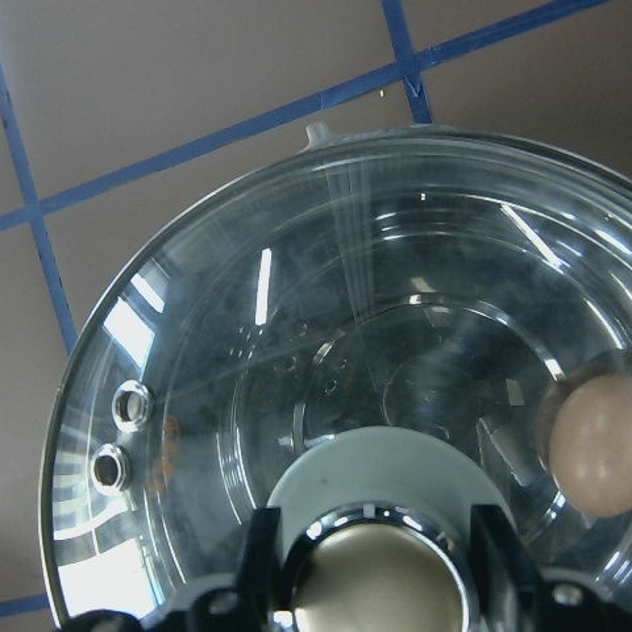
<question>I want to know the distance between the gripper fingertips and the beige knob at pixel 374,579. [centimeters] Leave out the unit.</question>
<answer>2.1</answer>
